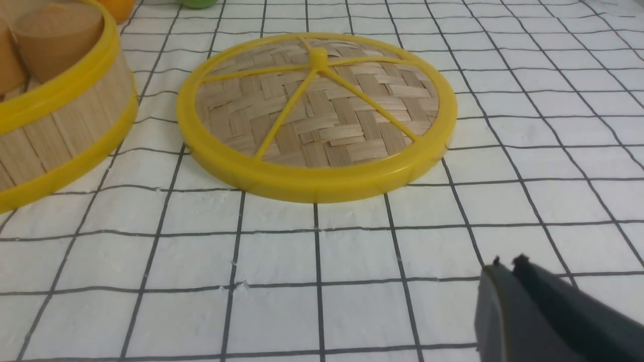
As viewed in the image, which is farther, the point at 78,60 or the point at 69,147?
the point at 78,60

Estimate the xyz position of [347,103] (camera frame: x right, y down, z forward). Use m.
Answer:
(0.012, -0.064, 0.337)

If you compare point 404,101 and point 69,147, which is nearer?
point 69,147

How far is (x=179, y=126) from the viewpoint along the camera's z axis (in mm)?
340

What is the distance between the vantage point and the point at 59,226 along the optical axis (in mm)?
286

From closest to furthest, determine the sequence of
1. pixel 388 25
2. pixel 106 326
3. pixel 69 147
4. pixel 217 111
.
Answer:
pixel 106 326 → pixel 69 147 → pixel 217 111 → pixel 388 25

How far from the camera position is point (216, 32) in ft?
1.620

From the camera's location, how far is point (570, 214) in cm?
29.9

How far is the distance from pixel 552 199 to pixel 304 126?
0.580ft

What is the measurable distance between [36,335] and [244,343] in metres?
0.106

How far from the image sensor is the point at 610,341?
0.081 m

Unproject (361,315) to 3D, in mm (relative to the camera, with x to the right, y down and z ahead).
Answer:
(16, 67, 242)

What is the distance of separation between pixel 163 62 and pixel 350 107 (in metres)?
0.217

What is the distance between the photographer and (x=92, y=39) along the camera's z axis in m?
0.346

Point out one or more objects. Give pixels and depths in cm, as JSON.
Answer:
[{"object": "basket", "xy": [65, 126], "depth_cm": 29.7}, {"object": "lid", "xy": [322, 115], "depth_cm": 32.8}]

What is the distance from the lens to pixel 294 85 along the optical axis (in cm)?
35.1

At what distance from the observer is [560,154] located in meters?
0.346

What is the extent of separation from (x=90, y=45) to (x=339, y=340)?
28.6cm
